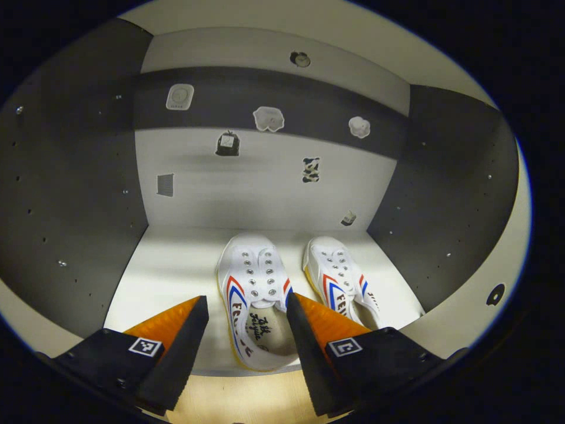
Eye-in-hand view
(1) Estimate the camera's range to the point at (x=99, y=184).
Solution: 13.8 centimeters.
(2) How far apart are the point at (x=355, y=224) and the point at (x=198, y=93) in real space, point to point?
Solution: 44.3 centimeters.
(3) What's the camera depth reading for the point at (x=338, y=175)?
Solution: 34.2 centimeters.
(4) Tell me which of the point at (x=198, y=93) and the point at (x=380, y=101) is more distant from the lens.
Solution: The point at (x=380, y=101).
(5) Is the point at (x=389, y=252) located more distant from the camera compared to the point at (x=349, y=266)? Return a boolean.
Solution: True
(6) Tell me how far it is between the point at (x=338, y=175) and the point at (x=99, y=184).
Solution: 37.8 centimeters.
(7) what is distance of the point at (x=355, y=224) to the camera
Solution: 44.2 centimeters.
